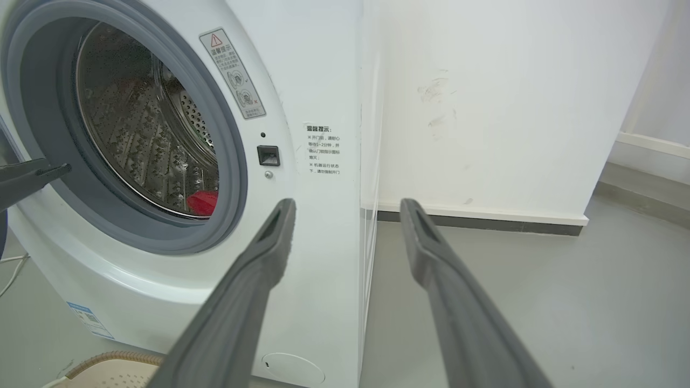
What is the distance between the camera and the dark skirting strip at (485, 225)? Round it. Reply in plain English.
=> The distance from the camera to the dark skirting strip at (485, 225) is 90 cm.
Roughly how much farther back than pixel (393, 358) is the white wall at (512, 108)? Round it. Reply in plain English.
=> From the camera, the white wall at (512, 108) is more distant than pixel (393, 358) by 17 cm.
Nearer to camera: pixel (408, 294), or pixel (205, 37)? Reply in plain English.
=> Of the two, pixel (408, 294) and pixel (205, 37), the one nearest the camera is pixel (205, 37).
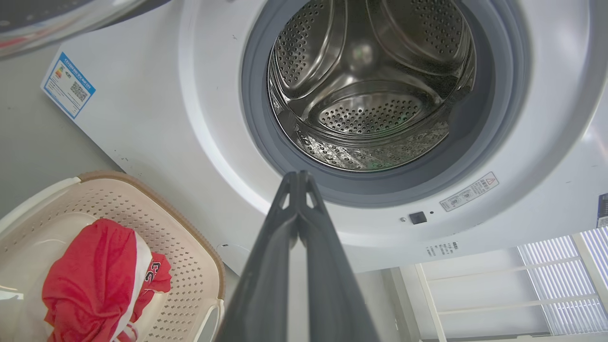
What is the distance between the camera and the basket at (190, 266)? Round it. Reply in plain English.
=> The distance from the camera to the basket at (190, 266) is 44 cm.
